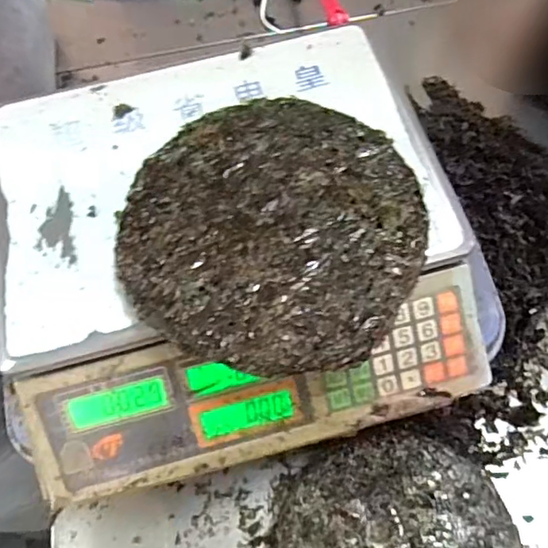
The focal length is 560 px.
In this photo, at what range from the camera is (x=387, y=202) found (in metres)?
0.36

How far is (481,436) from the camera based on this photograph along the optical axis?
0.57m

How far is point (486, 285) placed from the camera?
491 mm

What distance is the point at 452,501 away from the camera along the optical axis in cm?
48.8

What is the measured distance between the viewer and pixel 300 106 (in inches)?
15.89

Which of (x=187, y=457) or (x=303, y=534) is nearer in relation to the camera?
(x=187, y=457)

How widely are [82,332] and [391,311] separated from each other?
197 mm

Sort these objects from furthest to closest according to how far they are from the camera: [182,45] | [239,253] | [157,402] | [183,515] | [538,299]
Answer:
[182,45] > [538,299] > [183,515] > [157,402] > [239,253]

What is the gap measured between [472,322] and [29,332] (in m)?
0.31

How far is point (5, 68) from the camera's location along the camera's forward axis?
68.3cm

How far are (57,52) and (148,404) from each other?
714mm

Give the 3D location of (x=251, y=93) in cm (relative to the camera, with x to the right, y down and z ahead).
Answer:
(-1.8, -14.5, 44.6)

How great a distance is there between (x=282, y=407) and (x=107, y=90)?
0.940ft

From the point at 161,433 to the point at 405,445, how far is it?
0.781ft

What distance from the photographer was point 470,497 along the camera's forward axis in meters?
0.49

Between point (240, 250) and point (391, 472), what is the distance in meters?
0.28

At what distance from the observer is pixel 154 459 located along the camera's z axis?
39.4 centimetres

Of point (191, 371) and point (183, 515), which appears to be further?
point (183, 515)

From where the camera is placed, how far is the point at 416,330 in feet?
1.30

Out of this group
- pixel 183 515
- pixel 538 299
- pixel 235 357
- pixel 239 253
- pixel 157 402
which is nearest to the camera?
pixel 235 357

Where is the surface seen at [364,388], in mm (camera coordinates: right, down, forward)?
(65, 83, 401)

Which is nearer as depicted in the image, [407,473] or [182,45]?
[407,473]

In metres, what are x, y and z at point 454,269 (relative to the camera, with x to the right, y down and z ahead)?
(0.128, -0.003, 0.394)
